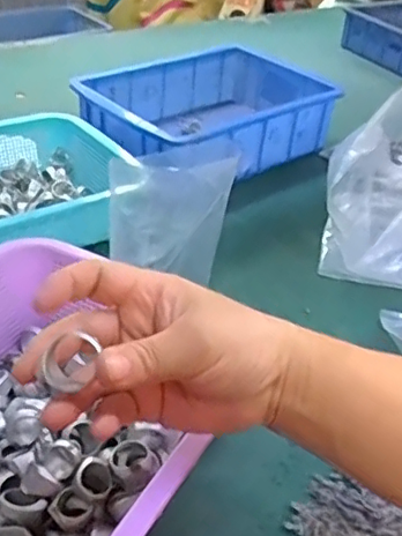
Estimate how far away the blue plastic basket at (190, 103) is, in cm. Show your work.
Opposite edges: (72, 79), (326, 134)
Physical span ≈ 32.8 cm
Span in the image = sqrt((326 - 72)^2 + (134 - 79)^2) = 260 px
Focal length ≈ 650 px
Depth = focal length * physical span / span in the image = 650 * 32.8 / 260 = 82.0 cm
